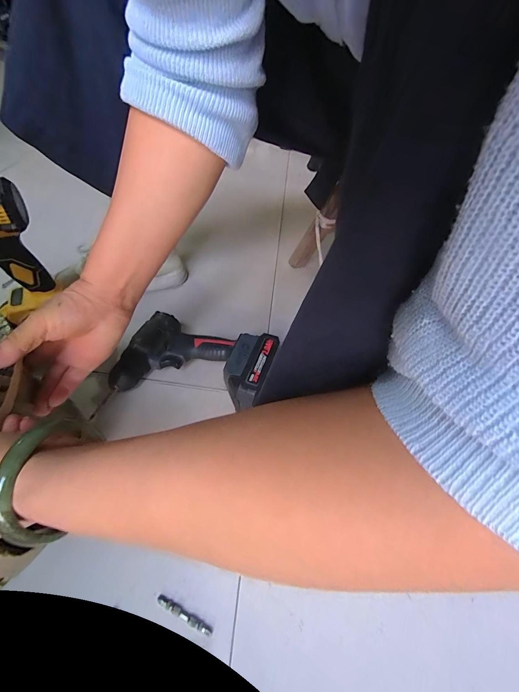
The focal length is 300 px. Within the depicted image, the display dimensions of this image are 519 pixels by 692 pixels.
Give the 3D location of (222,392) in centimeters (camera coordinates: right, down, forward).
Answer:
(-5.8, 7.3, 46.8)

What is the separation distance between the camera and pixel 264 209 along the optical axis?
2.841 ft

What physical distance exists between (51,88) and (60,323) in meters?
0.31

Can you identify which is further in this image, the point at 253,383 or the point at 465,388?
the point at 253,383

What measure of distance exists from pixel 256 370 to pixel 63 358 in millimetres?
221

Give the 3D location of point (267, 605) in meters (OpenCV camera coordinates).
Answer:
(0.008, 0.270, 0.310)

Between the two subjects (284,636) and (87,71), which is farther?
(87,71)

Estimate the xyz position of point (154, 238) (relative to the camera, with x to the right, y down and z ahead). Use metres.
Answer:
(-0.100, -0.103, 0.284)

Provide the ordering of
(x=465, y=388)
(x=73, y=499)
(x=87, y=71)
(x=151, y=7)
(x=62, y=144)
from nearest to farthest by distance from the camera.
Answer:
(x=465, y=388)
(x=73, y=499)
(x=151, y=7)
(x=87, y=71)
(x=62, y=144)

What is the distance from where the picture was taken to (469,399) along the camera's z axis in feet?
0.24

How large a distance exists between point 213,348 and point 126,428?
169mm

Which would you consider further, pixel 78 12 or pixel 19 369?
pixel 78 12

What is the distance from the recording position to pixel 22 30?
0.33 m

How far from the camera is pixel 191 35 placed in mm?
204

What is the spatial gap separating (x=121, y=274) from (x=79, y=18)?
0.29m

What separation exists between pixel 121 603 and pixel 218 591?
0.10 m

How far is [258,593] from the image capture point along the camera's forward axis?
31.7cm

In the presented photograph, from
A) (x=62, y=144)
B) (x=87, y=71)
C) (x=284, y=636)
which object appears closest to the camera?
(x=284, y=636)

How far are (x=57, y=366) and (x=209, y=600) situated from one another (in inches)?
11.45

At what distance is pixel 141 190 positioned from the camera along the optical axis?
26.8 centimetres

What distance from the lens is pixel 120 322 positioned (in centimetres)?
31.1

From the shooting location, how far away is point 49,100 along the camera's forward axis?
36.6 centimetres

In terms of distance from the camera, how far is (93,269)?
0.934 feet
